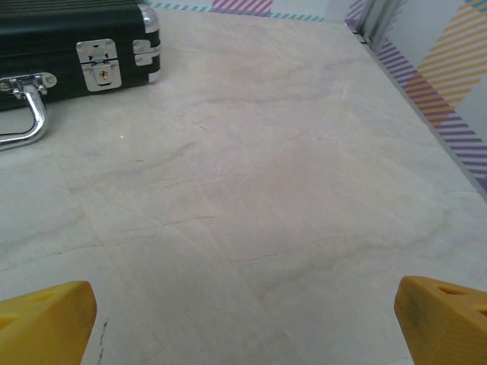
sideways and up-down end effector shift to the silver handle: Left: 14.6cm / up: 3.5cm.
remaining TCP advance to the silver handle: 14.4cm.
